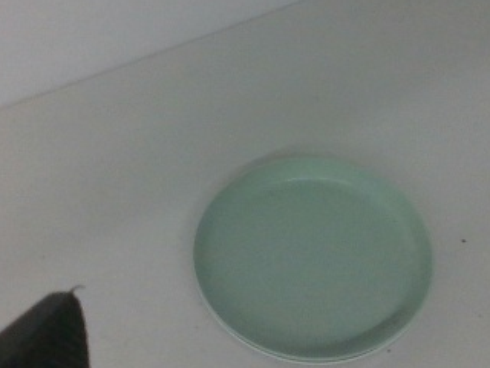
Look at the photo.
In this wrist-cam shot, is the top bowl located at (x=314, y=256) right of the fingers? True or false?
True
What's the depth to the top bowl located at (x=314, y=256)? (Unit: centimetres) Just the number.
56.3
